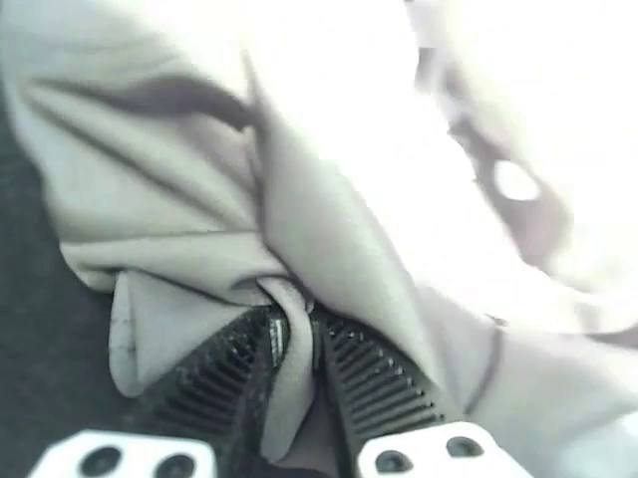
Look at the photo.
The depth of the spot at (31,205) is 134 mm.
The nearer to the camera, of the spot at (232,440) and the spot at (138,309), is the spot at (232,440).
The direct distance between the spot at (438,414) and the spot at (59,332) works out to 112 mm.
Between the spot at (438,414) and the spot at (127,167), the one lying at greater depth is the spot at (127,167).
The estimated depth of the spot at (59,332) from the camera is 137 mm.
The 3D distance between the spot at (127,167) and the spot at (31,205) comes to 30 mm.
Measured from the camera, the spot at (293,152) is 126 mm away.
